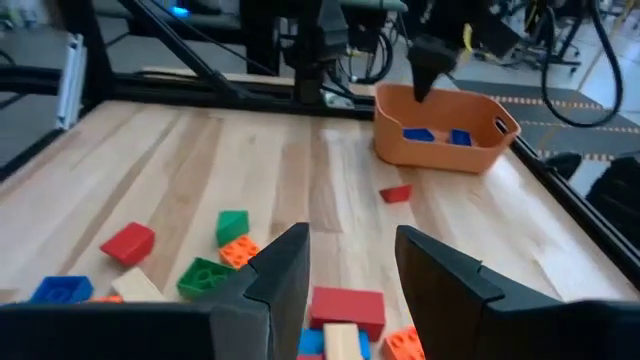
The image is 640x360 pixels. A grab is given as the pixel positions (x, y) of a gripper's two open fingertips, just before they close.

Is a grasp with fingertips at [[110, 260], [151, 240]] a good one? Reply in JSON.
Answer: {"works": false, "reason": "too_narrow"}

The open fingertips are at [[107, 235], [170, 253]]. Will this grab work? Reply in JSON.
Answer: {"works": true}

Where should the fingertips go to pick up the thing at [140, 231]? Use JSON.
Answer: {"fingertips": [[83, 275], [172, 229]]}

